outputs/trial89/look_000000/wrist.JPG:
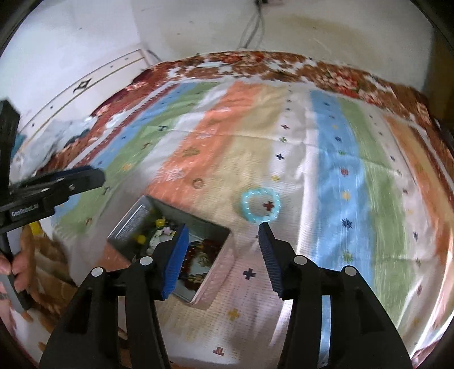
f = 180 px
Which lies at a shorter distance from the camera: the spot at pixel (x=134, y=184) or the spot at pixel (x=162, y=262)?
The spot at pixel (x=162, y=262)
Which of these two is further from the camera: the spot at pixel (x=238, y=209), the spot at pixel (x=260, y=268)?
The spot at pixel (x=238, y=209)
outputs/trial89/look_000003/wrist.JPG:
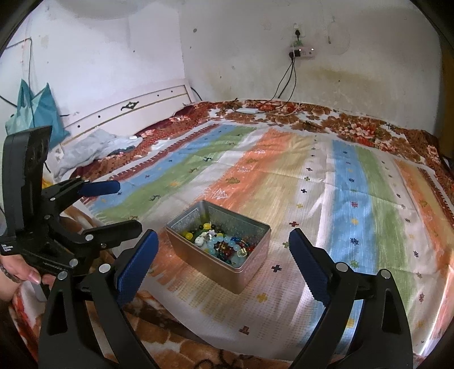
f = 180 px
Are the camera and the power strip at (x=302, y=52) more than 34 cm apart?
Yep
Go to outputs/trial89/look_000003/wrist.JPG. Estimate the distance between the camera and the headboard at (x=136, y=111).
99.6 cm
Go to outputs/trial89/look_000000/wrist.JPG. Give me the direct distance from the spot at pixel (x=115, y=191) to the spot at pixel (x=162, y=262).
32.4 cm
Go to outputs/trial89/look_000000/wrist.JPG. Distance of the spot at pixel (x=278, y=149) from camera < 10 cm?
Nope
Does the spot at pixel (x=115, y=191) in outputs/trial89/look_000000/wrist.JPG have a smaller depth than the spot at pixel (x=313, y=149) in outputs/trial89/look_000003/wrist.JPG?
Yep
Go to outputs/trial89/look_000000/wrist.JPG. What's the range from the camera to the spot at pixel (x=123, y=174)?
35.6 cm
